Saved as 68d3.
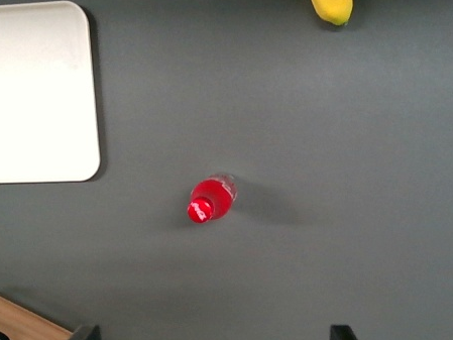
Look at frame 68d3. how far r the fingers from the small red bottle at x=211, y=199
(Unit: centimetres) 28.4
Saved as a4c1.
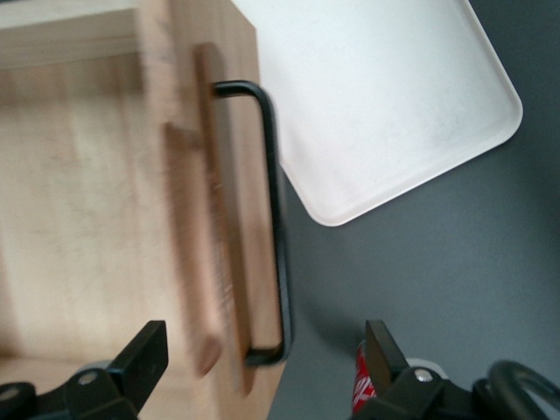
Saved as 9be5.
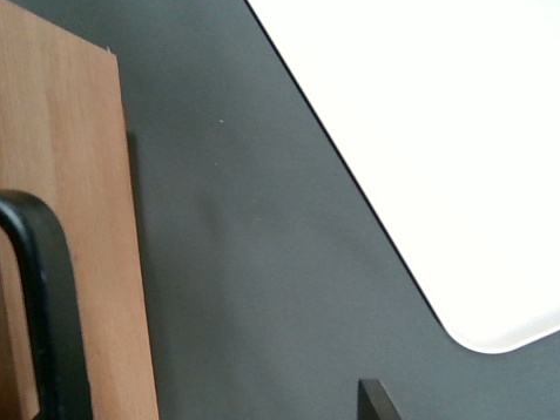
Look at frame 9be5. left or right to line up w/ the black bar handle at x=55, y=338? left
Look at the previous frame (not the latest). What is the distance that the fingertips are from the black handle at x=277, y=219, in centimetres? 6.5
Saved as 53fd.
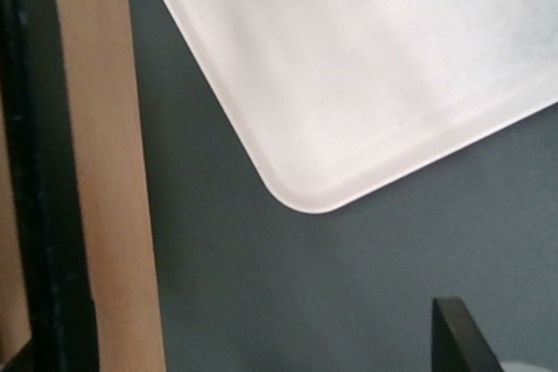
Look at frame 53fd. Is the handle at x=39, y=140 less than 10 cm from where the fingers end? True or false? True
